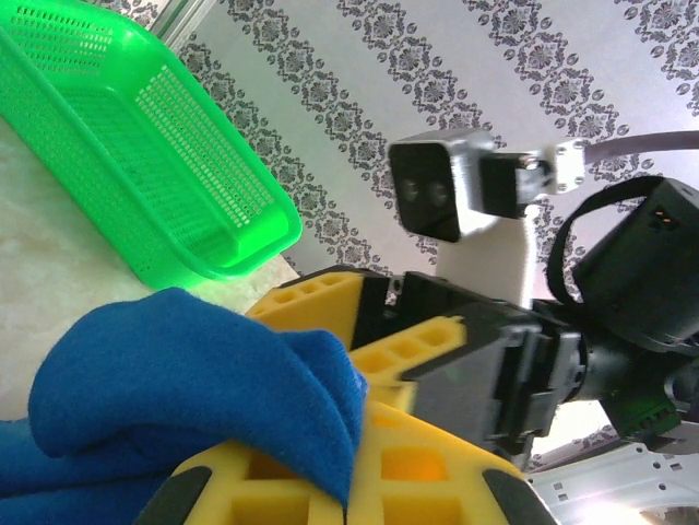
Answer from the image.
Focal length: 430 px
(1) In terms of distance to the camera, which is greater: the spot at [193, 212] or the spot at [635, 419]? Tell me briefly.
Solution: That's the spot at [193, 212].
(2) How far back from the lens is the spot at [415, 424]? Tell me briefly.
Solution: I'd say 7.8 cm.
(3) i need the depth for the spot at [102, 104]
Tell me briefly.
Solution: About 57.4 cm from the camera.
